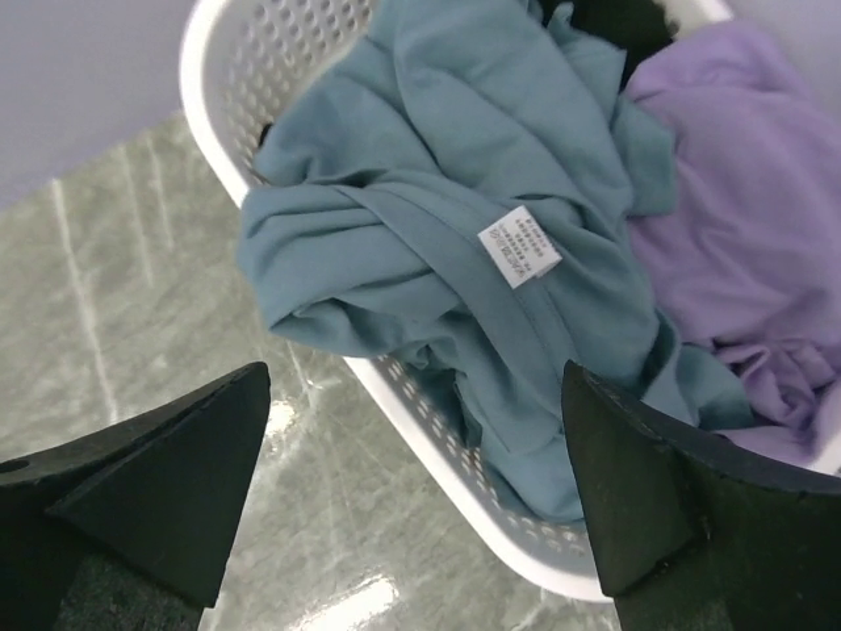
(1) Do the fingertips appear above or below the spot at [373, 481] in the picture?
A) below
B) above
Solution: B
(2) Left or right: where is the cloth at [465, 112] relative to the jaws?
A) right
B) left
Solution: A
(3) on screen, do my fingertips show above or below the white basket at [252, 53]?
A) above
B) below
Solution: B
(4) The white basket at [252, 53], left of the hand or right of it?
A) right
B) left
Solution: B
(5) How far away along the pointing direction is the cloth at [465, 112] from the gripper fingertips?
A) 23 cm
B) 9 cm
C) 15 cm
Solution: C
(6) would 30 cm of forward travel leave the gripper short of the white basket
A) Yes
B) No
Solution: B
